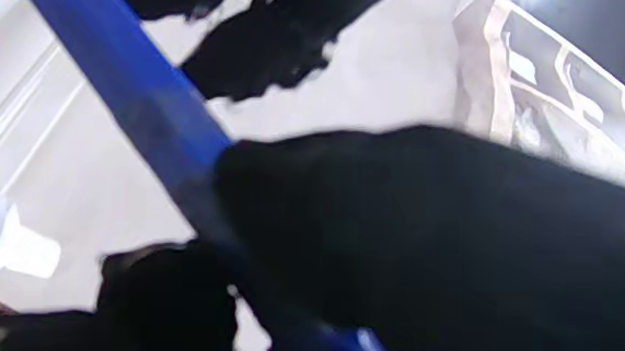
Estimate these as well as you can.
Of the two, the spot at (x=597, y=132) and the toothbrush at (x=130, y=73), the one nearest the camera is the toothbrush at (x=130, y=73).
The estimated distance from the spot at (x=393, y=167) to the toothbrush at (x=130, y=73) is 2.4 inches.
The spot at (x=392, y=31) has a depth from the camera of 35.3 inches.
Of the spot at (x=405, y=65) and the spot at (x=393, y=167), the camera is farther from the spot at (x=405, y=65).
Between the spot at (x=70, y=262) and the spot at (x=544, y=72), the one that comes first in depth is the spot at (x=70, y=262).
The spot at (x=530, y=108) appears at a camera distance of 37.9 inches.
